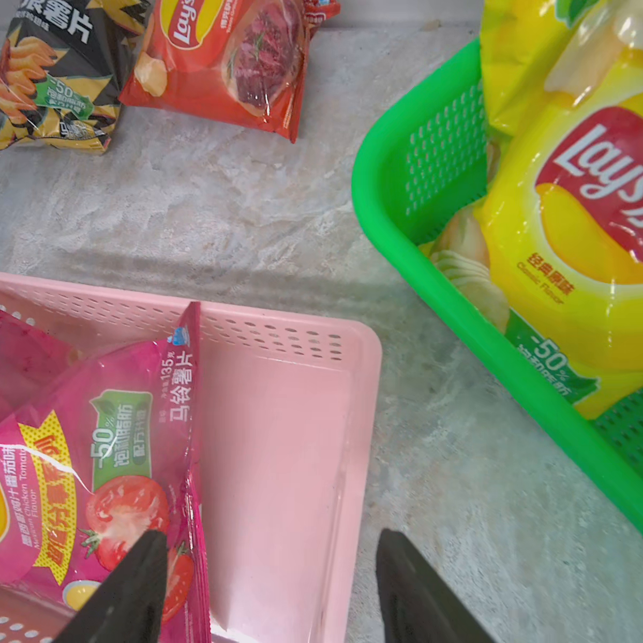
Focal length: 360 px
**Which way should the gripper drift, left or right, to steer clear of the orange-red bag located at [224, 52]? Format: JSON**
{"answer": "right"}

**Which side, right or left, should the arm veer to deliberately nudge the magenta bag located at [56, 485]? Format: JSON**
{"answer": "left"}

